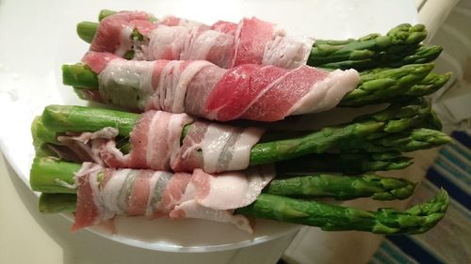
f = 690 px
Question: What's the real length of the bundle of asparagus located at [290, 148], longest dimension? Tell me briefly.
Answer: Approximately 181 millimetres.

Question: How wide does the cut asparagus end located at [53, 175] measure? Tell me briefly.
Answer: I'd say 15 millimetres.

Question: The asparagus spear located at [294, 210] from the bundle of asparagus located at [290, 148], distance? Tell me briefly.
Answer: I get 27 millimetres.

Question: The asparagus spear located at [294, 210]: how long? Tell me briefly.
Answer: Somewhere around 172 millimetres.

